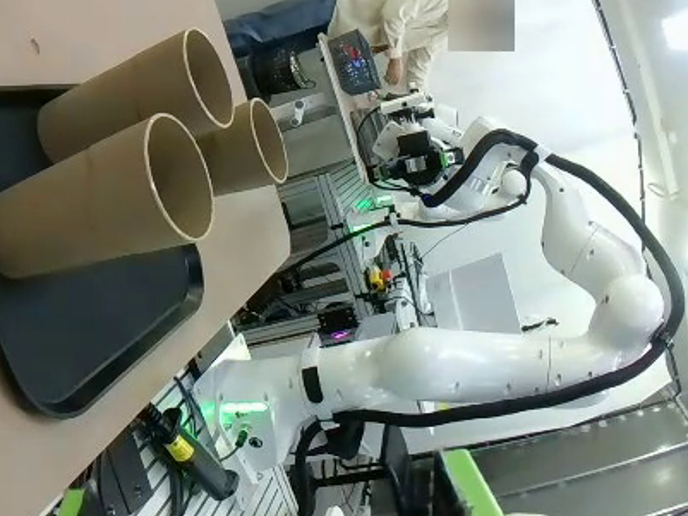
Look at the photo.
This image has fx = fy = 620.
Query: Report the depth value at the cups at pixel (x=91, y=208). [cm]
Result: Somewhere near 35.5 cm.
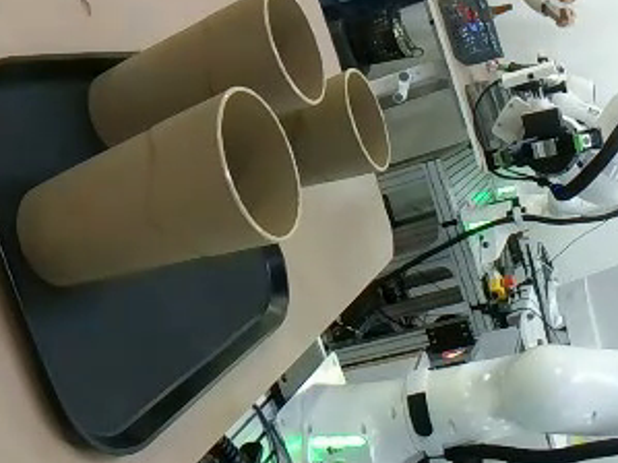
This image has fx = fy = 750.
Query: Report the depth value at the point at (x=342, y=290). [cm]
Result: Somewhere near 87.8 cm.
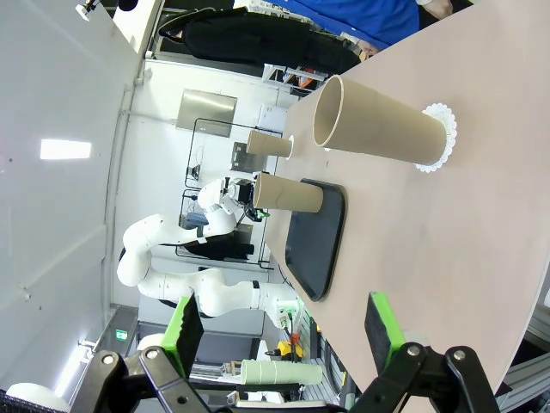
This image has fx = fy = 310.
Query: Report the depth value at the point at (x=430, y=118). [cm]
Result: Somewhere near 35.4 cm.
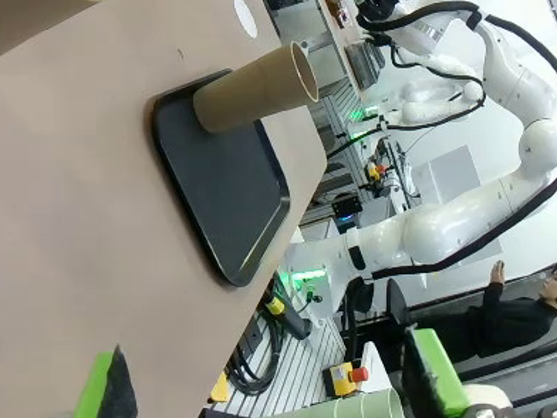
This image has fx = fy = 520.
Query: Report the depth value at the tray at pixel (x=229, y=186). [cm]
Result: Somewhere near 72.3 cm.
